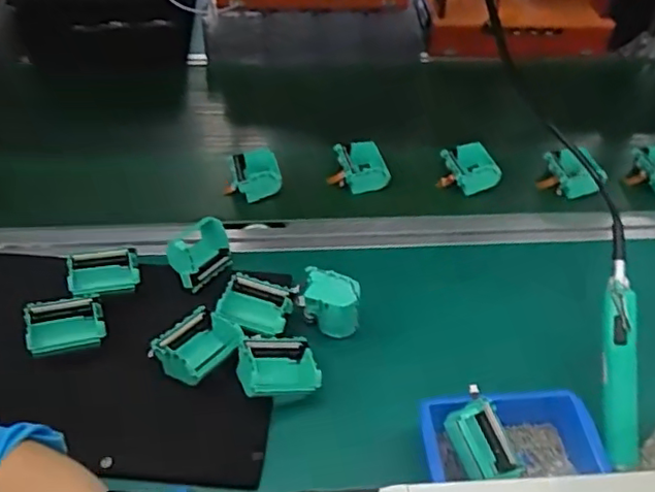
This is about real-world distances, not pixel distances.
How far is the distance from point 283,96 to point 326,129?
0.123 m

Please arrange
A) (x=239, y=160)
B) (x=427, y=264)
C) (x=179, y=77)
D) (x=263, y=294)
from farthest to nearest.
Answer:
(x=179, y=77), (x=239, y=160), (x=427, y=264), (x=263, y=294)

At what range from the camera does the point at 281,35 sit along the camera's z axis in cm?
106.3

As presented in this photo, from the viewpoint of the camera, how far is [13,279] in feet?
2.253

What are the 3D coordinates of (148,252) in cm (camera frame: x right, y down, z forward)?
(-21.2, 0.7, 73.7)

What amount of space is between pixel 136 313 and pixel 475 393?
1.200ft

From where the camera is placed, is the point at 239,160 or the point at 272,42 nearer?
the point at 239,160

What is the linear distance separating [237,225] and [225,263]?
0.084 m

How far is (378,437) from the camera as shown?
606mm

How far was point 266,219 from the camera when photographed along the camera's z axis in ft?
2.711

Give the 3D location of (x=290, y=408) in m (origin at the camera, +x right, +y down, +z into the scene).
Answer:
(-0.036, 0.157, 0.602)

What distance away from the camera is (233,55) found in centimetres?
106.6

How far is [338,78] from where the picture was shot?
1.153 metres

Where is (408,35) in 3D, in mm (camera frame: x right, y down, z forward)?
(142, -366, 1087)

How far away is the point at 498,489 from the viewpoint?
0.436m

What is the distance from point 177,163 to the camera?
2.940 feet

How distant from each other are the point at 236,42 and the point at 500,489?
849 millimetres

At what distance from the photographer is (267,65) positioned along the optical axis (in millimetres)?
1083

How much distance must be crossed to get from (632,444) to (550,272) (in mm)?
234

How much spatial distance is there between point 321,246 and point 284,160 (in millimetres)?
175

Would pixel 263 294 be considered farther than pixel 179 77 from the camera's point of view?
No

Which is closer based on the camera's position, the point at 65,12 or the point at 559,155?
the point at 559,155

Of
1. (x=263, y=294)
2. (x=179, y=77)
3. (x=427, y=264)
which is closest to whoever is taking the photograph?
(x=263, y=294)
